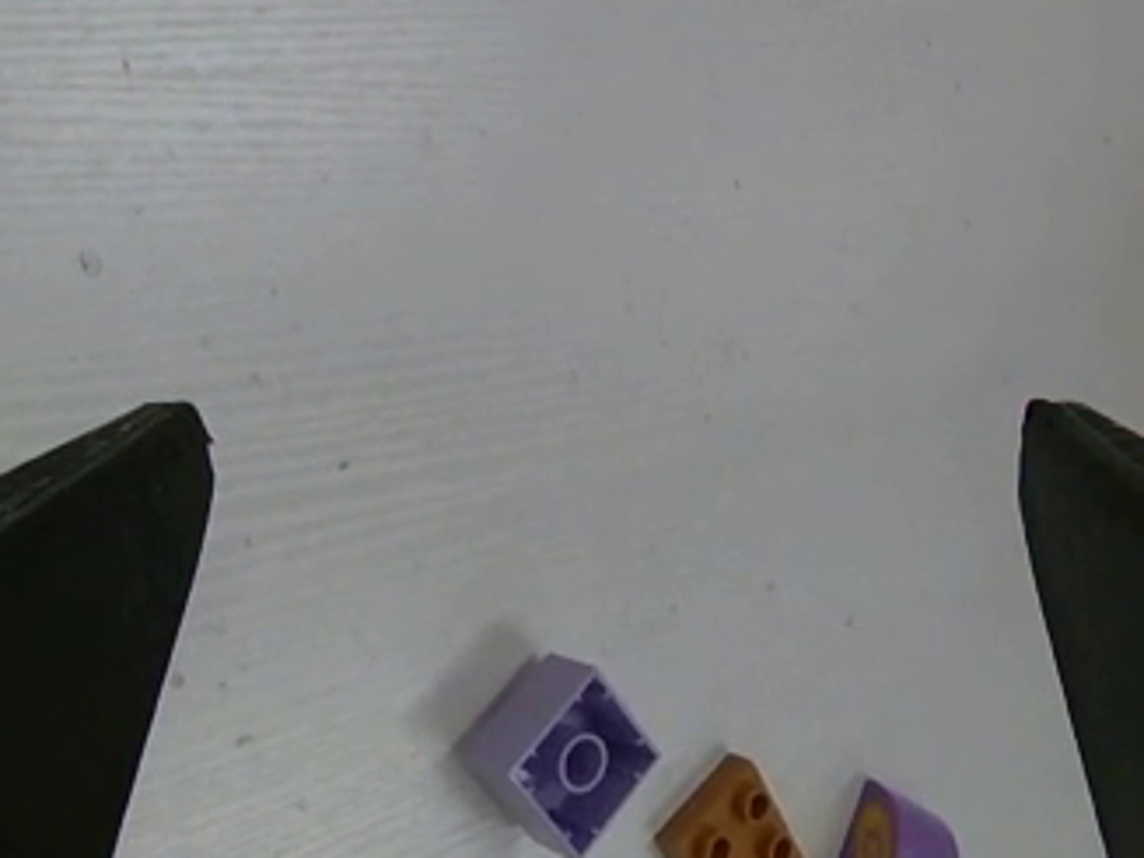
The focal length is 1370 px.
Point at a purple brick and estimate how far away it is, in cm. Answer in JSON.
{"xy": [558, 751], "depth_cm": 30.6}
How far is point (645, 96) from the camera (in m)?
0.354
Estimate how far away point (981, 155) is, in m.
0.442
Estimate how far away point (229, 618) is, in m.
0.280
